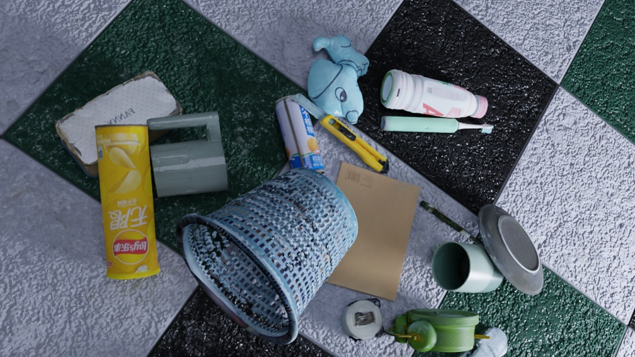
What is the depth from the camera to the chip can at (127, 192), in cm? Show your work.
Opposite edges: (121, 125), (134, 278)
Actual size across the line of sight ≈ 21.7 cm
Apparent size = √((134 − 121)² + (278 − 125)²) = 154 px
Focal length ≈ 580 px
Depth = focal length × actual size / apparent size = 580 × 21.7 / 154 = 81.7 cm
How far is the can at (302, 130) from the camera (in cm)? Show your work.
Opposite edges: (288, 96), (307, 168)
Actual size across the line of sight ≈ 12.4 cm
Apparent size = √((307 − 288)² + (168 − 96)²) = 74 px
Depth = focal length × actual size / apparent size = 580 × 12.4 / 74 = 97.2 cm
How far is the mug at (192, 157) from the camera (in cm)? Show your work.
Opposite edges: (184, 114), (193, 194)
Actual size across the line of sight ≈ 12.0 cm
Apparent size = √((193 − 184)² + (194 − 114)²) = 81 px
Depth = focal length × actual size / apparent size = 580 × 12.0 / 81 = 85.9 cm
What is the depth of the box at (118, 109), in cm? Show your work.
Opposite edges: (70, 154), (164, 84)
Actual size across the line of sight ≈ 17.6 cm
Apparent size = √((164 − 70)² + (154 − 84)²) = 117 px
Depth = focal length × actual size / apparent size = 580 × 17.6 / 117 = 87.2 cm
